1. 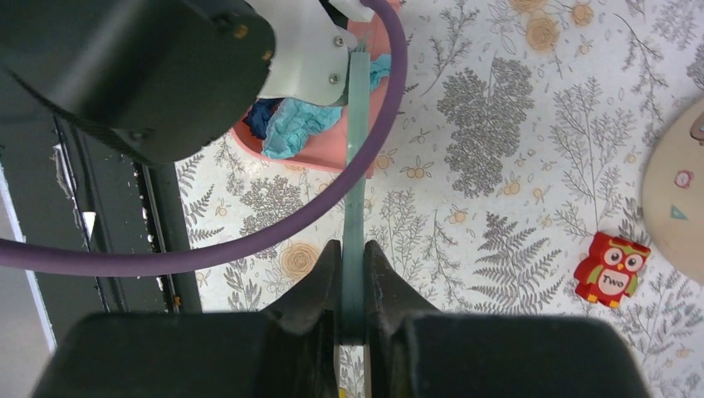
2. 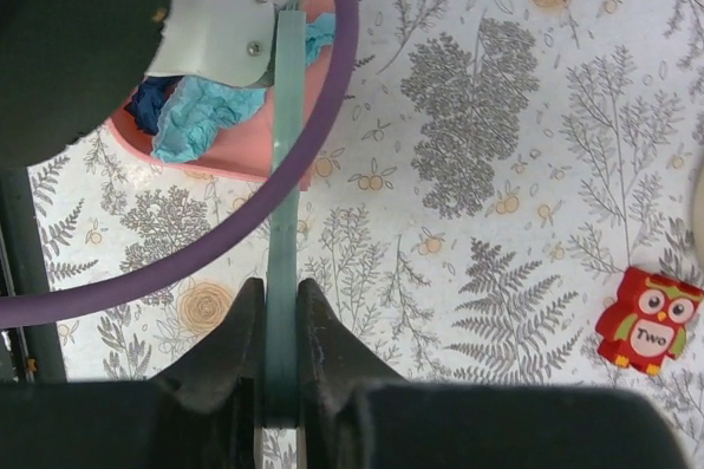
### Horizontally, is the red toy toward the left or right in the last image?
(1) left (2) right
2

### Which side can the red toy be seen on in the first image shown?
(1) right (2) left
1

